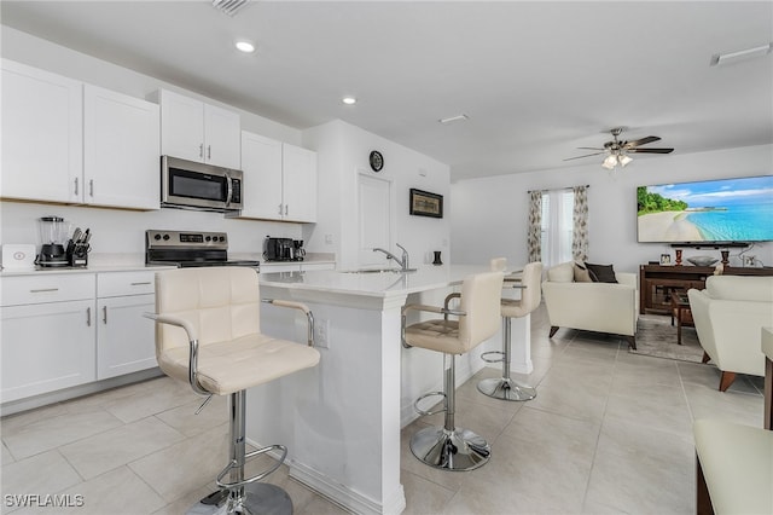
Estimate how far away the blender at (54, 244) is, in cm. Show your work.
Endpoints: (53, 215), (52, 267)
Physical span ≈ 38.5 cm
Span in the image = √((53 − 52)² + (267 − 215)²) = 52 px
Focal length ≈ 350 px
Depth = focal length × physical span ÷ span in the image = 350 × 38.5 ÷ 52 = 259.1 cm
